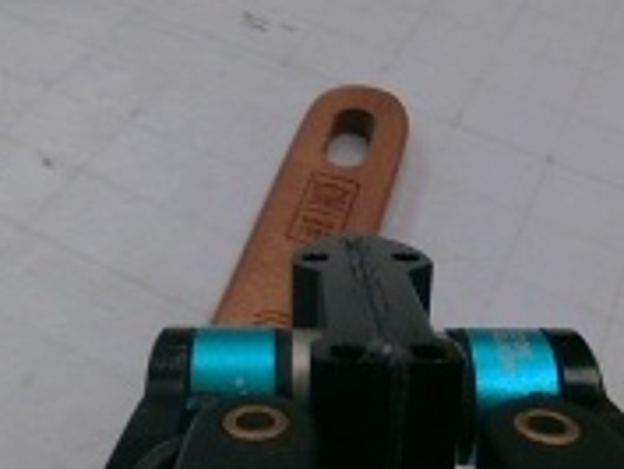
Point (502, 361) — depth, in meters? Roughly 0.081m from the viewpoint.
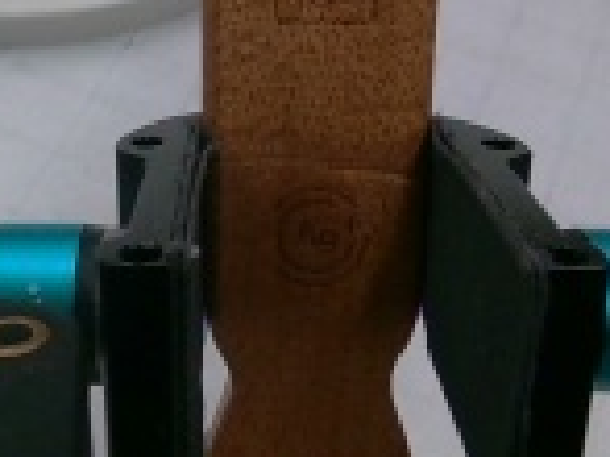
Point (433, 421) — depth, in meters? Roughly 0.205m from the viewpoint.
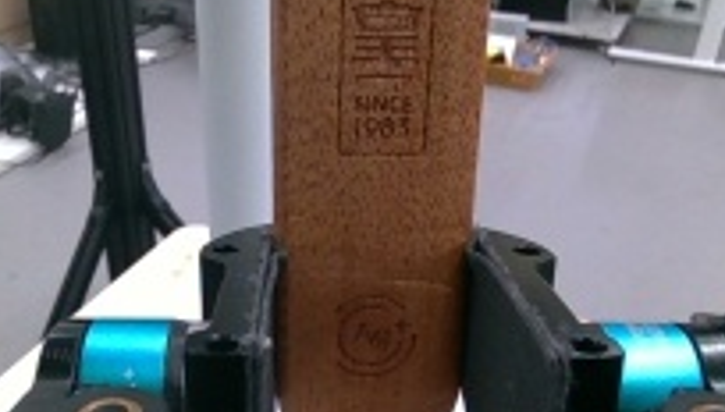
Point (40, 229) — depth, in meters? Roughly 1.963m from the viewpoint.
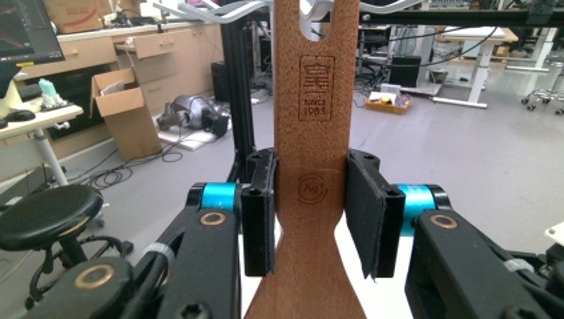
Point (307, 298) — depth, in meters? Roughly 0.098m from the viewpoint.
